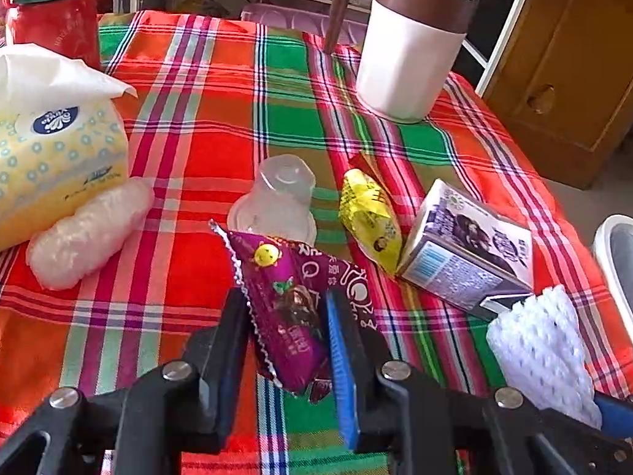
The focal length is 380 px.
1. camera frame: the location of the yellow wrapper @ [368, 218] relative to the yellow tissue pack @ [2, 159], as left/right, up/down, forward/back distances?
163 mm to the right / 26 mm down / 47 mm forward
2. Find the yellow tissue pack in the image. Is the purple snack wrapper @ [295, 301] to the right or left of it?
Right
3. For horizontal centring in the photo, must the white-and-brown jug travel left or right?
Left
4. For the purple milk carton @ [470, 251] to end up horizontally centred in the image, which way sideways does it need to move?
Left
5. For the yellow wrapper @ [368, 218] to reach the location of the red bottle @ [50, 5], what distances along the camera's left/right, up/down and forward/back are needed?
204 mm to the left / 145 mm up / 24 mm forward
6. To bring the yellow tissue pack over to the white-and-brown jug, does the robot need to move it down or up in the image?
Up
